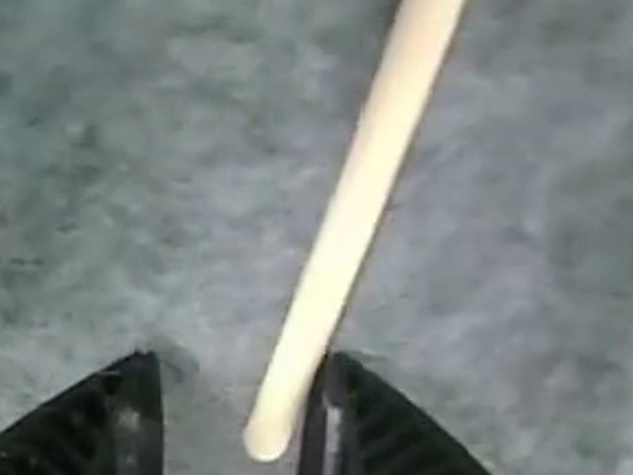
Range to the surface at x=343, y=27?
12.3 cm.

What depth does the camera see the surface at x=620, y=381 at?
14.5 cm.

At what distance from the camera does the surface at x=319, y=280 appear?
13.5 cm.

From this vantage point, how far off is the surface at x=445, y=253?
13.5 cm.

What's the camera depth reading for the surface at x=9, y=238?
13.1 cm.

the surface at x=317, y=322 further than 7 cm from cam
True or false?
True.

Depth of the surface at x=12, y=355 from the viewer?
13.9 cm.

